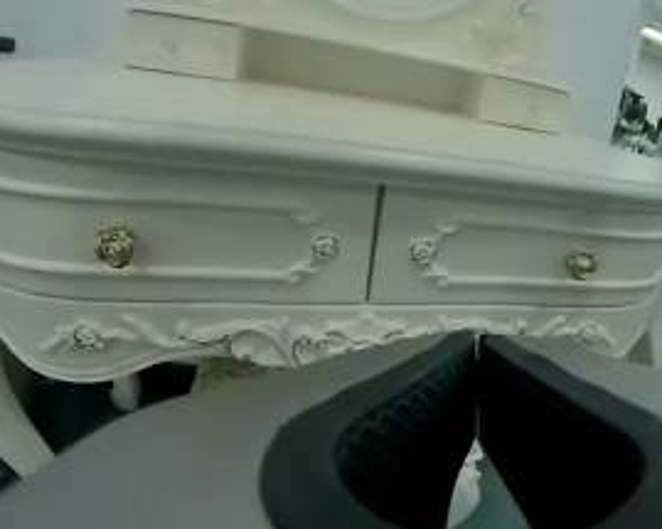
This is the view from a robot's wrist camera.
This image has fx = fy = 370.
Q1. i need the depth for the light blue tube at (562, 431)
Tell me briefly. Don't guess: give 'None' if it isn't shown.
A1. None

